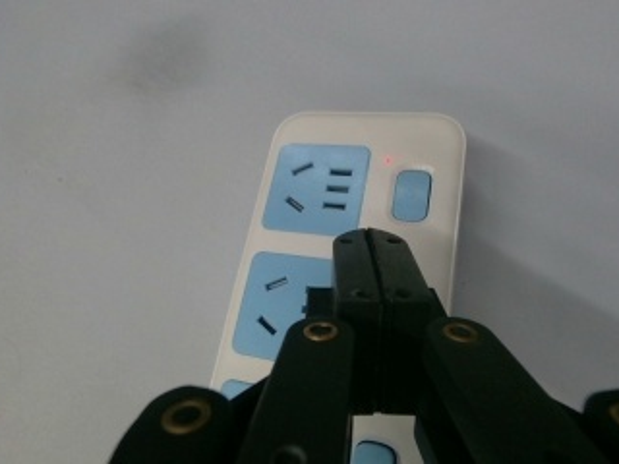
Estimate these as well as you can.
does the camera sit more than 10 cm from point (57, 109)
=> yes
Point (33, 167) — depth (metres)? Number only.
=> 0.233
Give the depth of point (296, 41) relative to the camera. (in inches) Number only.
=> 8.2
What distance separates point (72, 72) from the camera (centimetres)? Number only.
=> 25.1
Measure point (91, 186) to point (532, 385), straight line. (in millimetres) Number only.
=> 216
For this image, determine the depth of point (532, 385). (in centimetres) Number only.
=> 5.8
